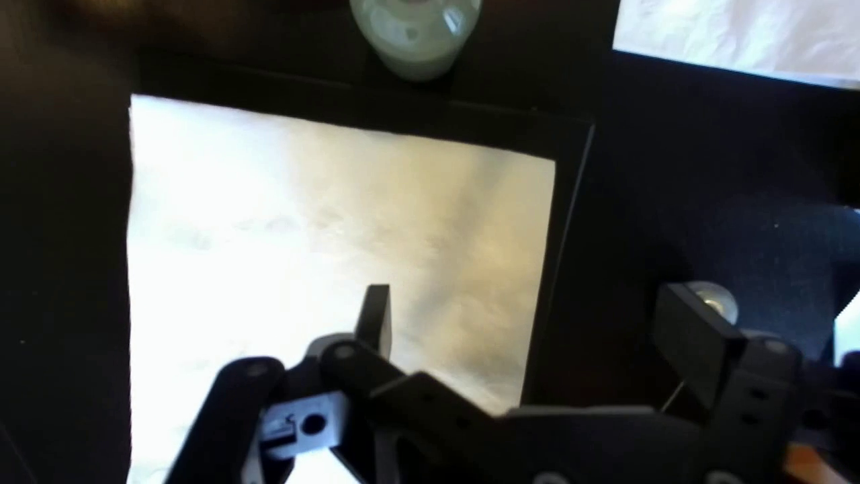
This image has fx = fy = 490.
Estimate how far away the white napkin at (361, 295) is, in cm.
19.7
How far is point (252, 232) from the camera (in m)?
0.20
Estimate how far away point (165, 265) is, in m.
0.20
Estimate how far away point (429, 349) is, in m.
0.21
